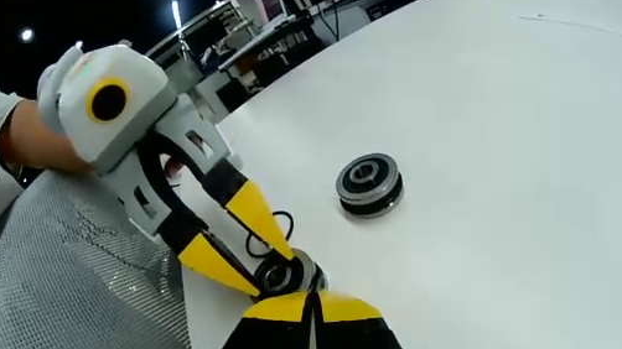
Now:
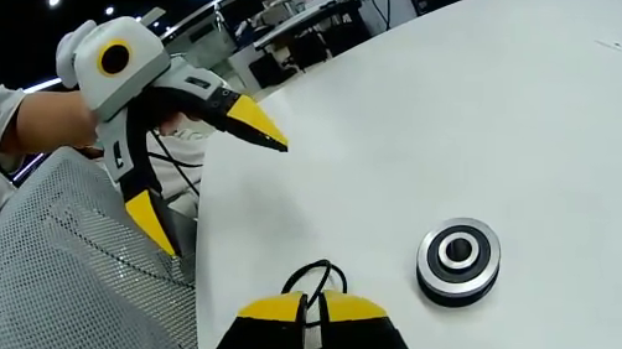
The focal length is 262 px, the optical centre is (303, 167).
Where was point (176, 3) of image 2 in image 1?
[142, 34]
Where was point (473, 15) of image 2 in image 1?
[412, 17]
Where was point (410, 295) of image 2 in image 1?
[340, 217]
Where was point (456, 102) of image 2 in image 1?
[381, 87]
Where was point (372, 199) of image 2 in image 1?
[312, 164]
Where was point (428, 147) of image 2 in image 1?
[355, 122]
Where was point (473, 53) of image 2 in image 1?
[403, 49]
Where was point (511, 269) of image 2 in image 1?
[418, 186]
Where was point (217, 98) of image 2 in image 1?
moved
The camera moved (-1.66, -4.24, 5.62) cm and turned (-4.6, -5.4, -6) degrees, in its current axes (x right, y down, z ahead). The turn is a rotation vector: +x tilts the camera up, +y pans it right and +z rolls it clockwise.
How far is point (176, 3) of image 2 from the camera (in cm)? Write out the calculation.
Match in image 1: (142, 34)
Lens distortion: too large to triangulate
Estimated depth ≈ 351.8 cm
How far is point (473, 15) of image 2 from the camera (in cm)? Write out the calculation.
Match in image 1: (412, 17)
Lens distortion: too large to triangulate
Estimated depth ≈ 38.7 cm
